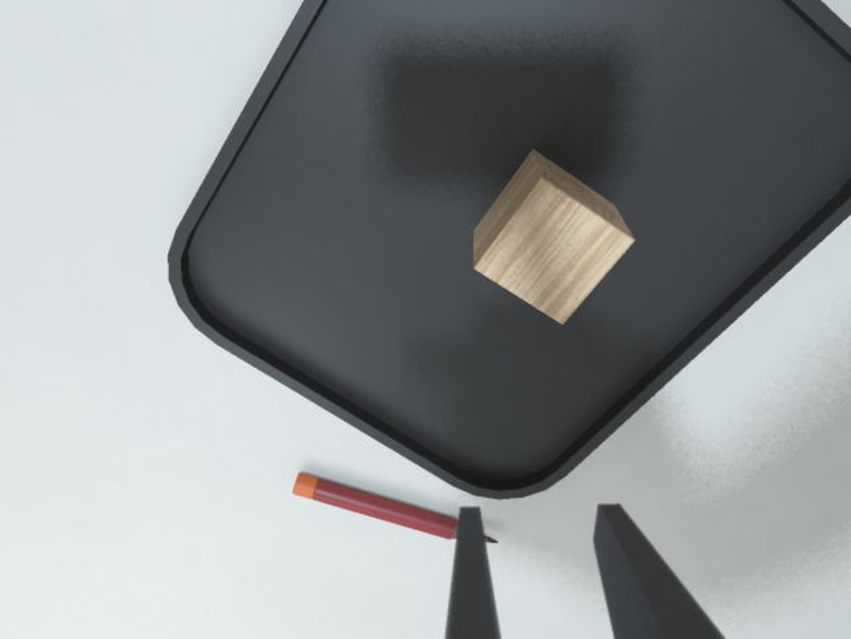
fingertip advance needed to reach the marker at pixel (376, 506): 22 cm.
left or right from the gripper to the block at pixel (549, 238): Right.
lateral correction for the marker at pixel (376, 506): 5 cm to the left.
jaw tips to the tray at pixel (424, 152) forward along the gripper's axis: 23 cm.
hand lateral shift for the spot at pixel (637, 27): 7 cm to the right.
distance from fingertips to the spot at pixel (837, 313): 30 cm.
